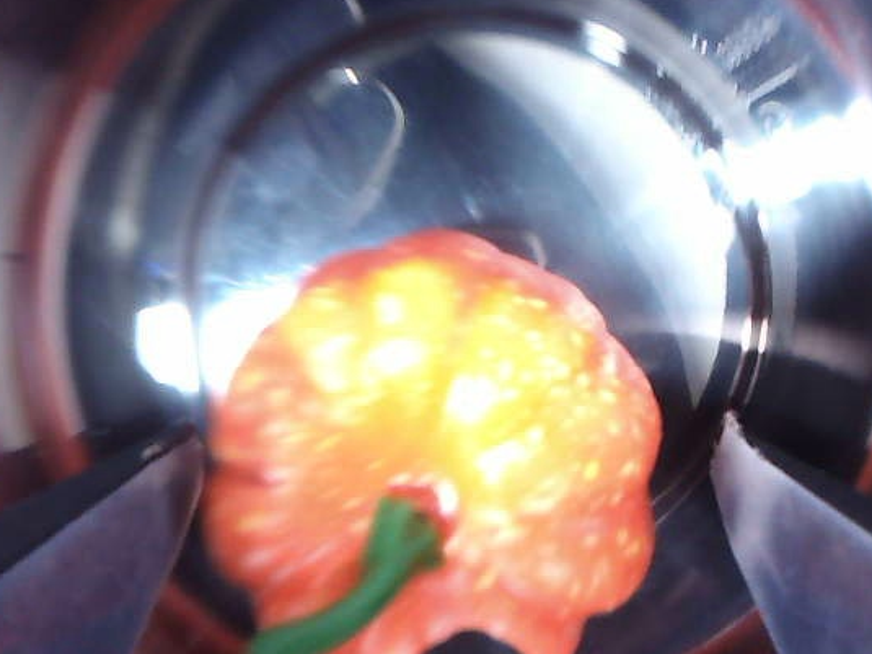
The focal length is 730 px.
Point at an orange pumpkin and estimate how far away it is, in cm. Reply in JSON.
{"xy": [432, 384], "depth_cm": 10.2}
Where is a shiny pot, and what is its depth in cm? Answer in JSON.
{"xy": [577, 106], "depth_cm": 14.2}
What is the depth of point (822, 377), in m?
0.135
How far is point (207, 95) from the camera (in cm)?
13.4
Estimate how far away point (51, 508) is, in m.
0.077
